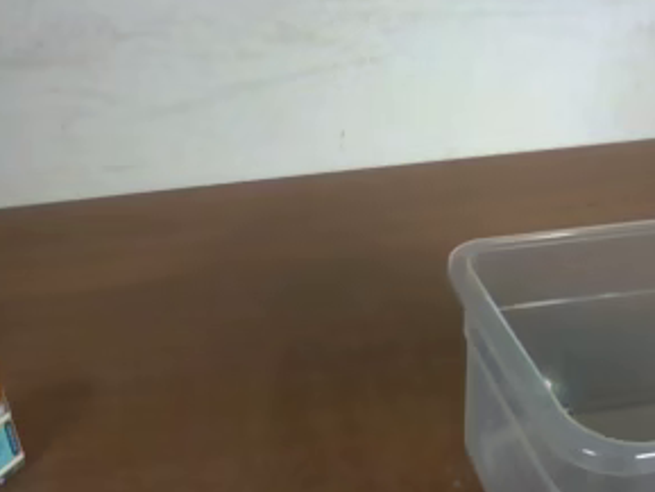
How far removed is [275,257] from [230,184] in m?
0.144

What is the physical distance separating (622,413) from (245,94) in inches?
15.27

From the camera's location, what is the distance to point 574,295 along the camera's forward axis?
12.50 inches

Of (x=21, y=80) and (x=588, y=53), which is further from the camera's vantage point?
(x=588, y=53)

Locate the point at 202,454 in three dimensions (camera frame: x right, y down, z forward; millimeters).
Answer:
(-59, 99, 343)

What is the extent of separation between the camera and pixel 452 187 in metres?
0.608

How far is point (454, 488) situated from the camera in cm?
32.1

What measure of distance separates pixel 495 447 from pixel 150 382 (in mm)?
194

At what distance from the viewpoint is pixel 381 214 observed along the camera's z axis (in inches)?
22.25

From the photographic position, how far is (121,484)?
1.076 ft

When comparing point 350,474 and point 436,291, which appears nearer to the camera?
point 350,474

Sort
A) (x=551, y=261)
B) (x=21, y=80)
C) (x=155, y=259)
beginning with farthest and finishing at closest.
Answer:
(x=21, y=80), (x=155, y=259), (x=551, y=261)

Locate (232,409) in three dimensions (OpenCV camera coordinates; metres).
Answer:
(-0.049, 0.084, 0.371)

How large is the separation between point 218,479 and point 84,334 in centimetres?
15.4

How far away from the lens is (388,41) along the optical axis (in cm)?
61.2

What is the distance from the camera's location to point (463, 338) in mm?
419

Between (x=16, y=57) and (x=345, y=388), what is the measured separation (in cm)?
37.8

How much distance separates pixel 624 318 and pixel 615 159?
1.157ft

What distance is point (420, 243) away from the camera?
1.710ft

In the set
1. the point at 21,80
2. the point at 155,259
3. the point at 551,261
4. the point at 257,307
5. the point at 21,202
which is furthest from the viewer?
the point at 21,202

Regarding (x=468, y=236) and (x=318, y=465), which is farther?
(x=468, y=236)

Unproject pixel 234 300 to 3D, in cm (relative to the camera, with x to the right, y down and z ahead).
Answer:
(-5.9, 3.5, 46.5)

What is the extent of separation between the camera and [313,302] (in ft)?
1.506
